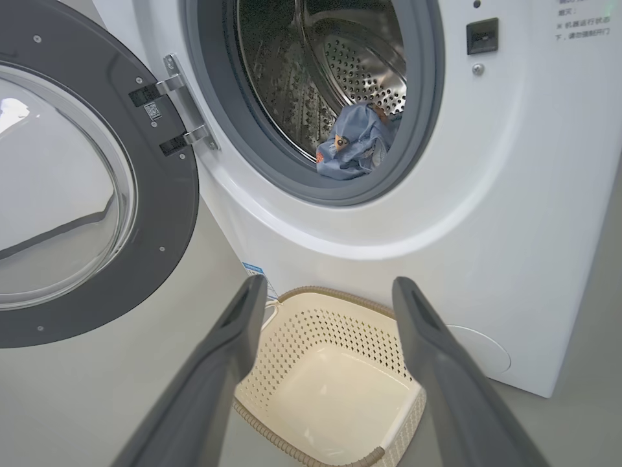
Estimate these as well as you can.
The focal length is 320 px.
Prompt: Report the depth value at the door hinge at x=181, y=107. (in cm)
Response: Its depth is about 45.9 cm.

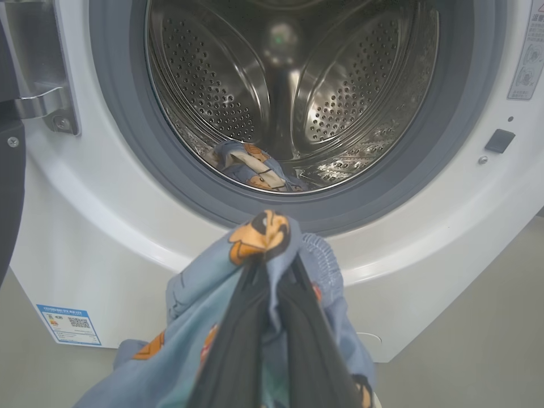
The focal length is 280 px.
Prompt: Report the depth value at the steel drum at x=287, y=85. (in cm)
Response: Its depth is about 53.7 cm.

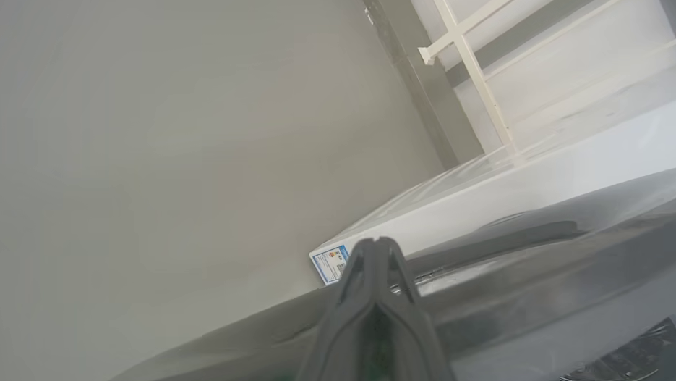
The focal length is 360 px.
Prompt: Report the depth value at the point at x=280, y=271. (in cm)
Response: Its depth is about 70.2 cm.

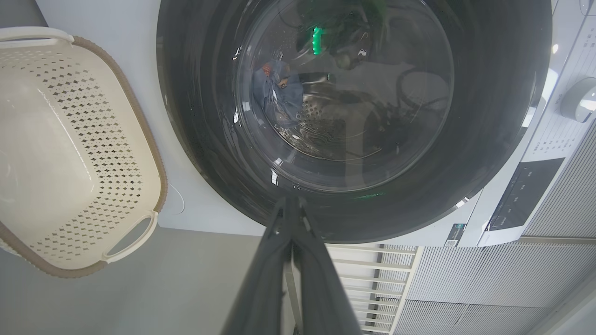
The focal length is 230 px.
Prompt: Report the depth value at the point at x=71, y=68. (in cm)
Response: Its depth is about 31.4 cm.

